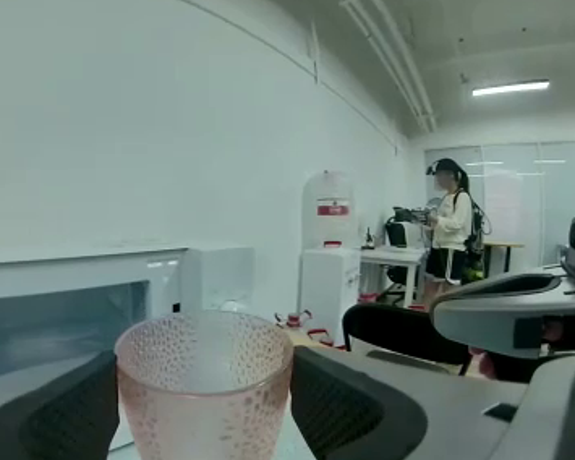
- Point <272, 208> or point <319, 78>, which one's closer?
- point <272, 208>
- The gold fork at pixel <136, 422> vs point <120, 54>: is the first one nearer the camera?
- not in frame
- What's the straight distance from point <295, 329> over to the cup at pixel <203, 434>? No need to be exact. Spell it out.
- one hundred twenty-four centimetres
